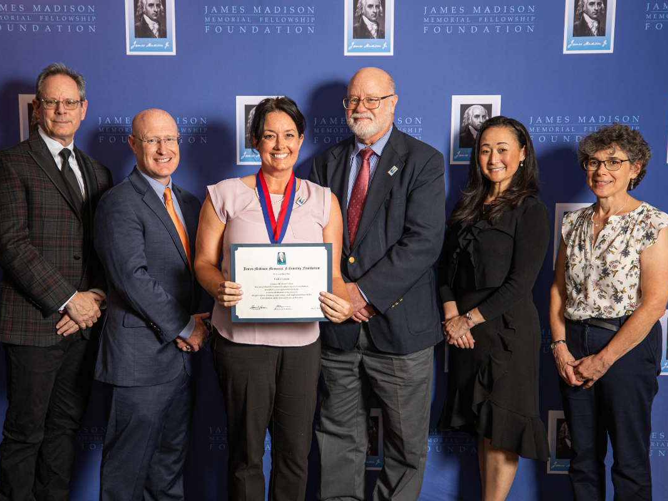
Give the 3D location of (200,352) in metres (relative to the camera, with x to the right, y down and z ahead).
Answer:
(-0.77, 0.58, 2.66)

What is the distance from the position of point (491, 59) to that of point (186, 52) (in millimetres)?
1725

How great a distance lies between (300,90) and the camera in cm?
266

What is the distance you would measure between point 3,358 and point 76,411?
0.80 meters

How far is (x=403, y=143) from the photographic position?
89.8 inches

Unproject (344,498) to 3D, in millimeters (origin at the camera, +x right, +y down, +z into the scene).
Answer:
(52, 1303, 2452)

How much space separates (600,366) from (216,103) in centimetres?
238

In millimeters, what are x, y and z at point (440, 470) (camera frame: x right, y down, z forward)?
(644, 1330, 2831)

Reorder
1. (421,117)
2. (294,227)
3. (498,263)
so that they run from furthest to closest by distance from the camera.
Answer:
(421,117), (498,263), (294,227)

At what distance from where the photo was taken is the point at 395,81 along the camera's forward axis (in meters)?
2.65

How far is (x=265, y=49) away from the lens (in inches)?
104

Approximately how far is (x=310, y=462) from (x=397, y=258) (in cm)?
147

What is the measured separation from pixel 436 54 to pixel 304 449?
2.18 m

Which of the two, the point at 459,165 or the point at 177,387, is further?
the point at 459,165

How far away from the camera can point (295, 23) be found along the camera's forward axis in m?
2.62

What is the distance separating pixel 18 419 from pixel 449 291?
2.15 metres

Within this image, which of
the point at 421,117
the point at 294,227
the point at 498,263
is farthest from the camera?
the point at 421,117

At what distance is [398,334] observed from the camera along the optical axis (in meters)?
2.20

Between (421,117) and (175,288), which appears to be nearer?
(175,288)

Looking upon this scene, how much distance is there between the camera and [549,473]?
9.26 ft

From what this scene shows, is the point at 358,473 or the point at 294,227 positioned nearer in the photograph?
the point at 294,227

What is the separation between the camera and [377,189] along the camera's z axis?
2.19 m

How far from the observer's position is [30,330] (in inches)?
82.9
